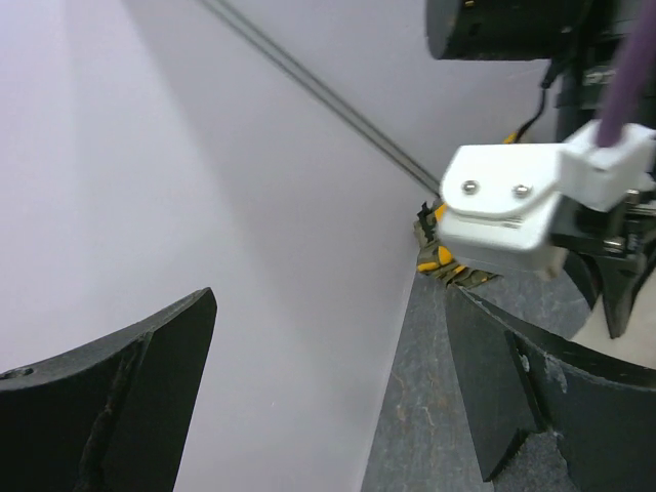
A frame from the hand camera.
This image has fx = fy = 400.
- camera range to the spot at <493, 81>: 71.8 cm
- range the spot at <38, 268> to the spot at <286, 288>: 35.6 cm
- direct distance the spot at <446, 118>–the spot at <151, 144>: 55.7 cm
